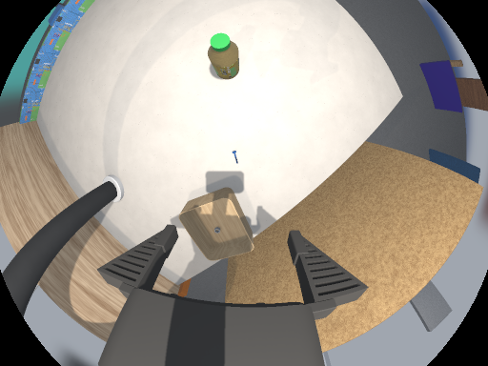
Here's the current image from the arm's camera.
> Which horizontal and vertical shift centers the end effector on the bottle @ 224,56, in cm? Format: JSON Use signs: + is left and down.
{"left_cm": 2.6, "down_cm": -19.4}
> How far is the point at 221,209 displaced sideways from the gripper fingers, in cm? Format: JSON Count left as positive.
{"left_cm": 5.7}
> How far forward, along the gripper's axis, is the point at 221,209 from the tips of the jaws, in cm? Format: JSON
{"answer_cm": 27.7}
